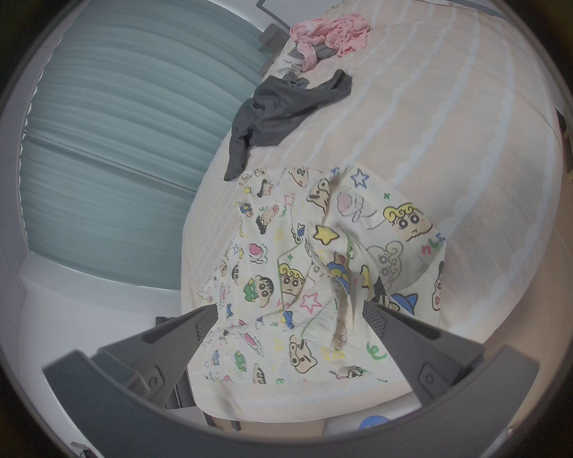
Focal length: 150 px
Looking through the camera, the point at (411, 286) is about 0.097 m away.
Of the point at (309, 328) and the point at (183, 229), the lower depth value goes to the point at (309, 328).
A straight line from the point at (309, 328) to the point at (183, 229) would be 1.507 m long.
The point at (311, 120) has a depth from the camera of 0.293 m.
